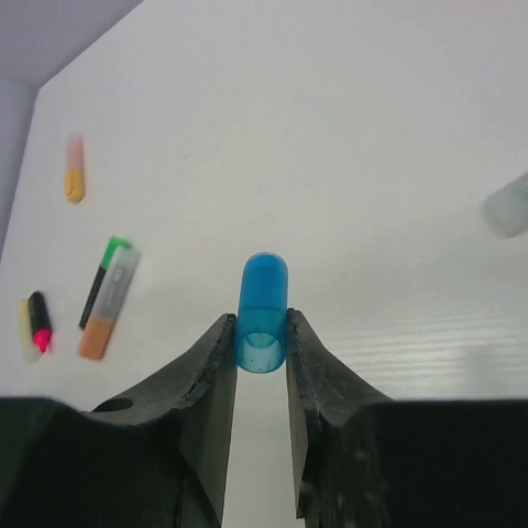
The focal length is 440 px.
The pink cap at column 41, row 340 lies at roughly 50.4 centimeters from the camera.
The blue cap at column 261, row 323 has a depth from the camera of 13.8 centimeters.
